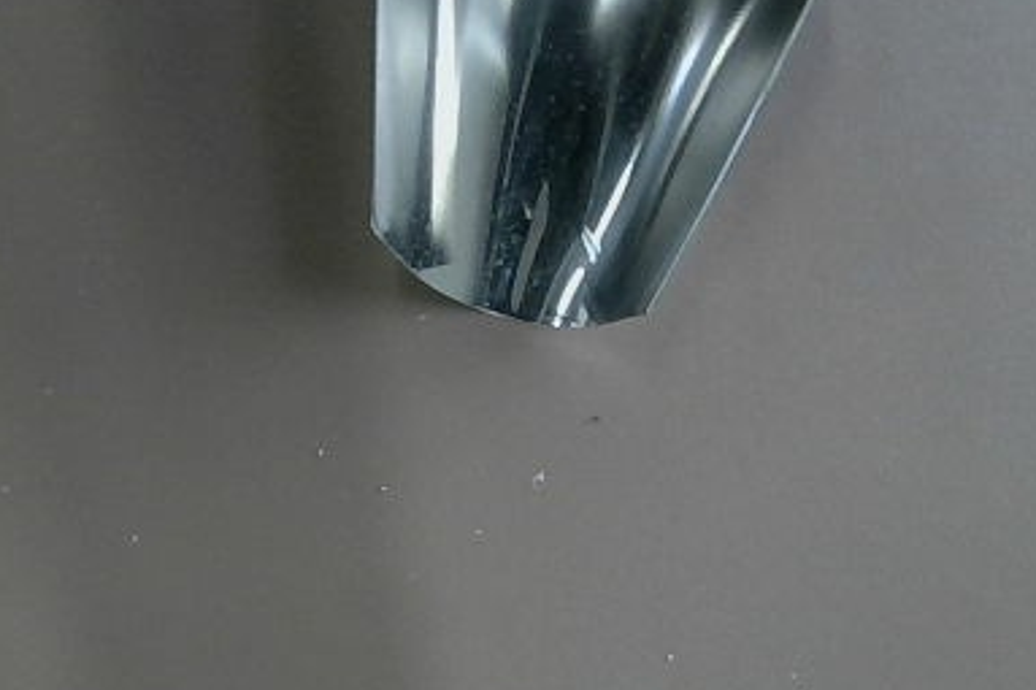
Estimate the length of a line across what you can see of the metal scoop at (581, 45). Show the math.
Physical span ~ 9.1 cm
Edge pixels: (373, 42), (784, 48)
Span in the image = sqrt((784 - 373)**2 + (48 - 42)**2) = 411 px
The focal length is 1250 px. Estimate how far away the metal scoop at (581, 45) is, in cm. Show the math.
Depth = focal length * physical span / span in the image = 1250 * 9.1 / 411 = 27.7 cm
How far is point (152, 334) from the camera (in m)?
0.318
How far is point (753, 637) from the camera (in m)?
0.317
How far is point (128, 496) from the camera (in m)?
0.324
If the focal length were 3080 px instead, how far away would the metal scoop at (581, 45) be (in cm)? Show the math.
Depth = focal length * physical span / span in the image = 3080 * 9.1 / 411 = 68.2 cm
